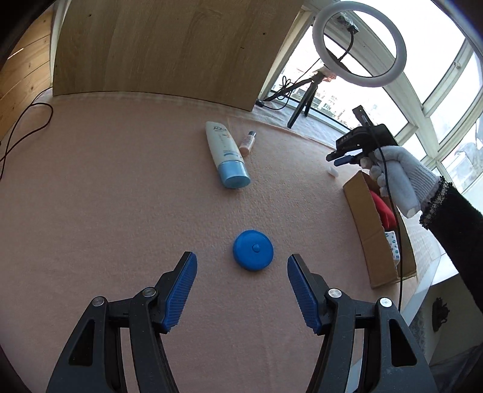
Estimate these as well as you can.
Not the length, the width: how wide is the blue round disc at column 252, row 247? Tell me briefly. About 50 millimetres across.
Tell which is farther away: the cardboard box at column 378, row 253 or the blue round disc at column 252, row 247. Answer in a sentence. The cardboard box, it's more distant.
